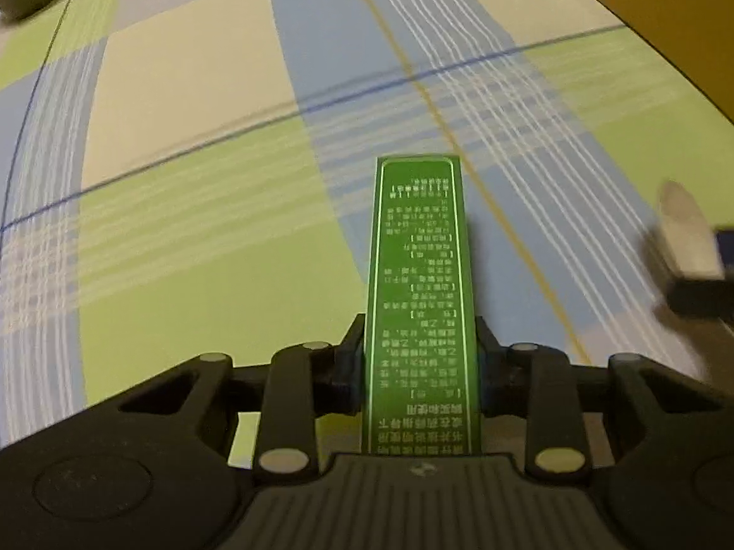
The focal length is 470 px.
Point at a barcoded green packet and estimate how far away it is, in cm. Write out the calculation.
Pixel: (420, 311)
Opposite edges: (368, 305), (473, 305)
Size in the image = 473 − 368 = 105 px
Actual size ≈ 2.8 cm
Distance from the camera = focal length × actual size / size in the image = 470 × 2.8 / 105 = 12.5 cm
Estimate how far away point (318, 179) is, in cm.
23.1
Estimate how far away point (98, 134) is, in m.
0.25
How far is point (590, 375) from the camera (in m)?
0.10
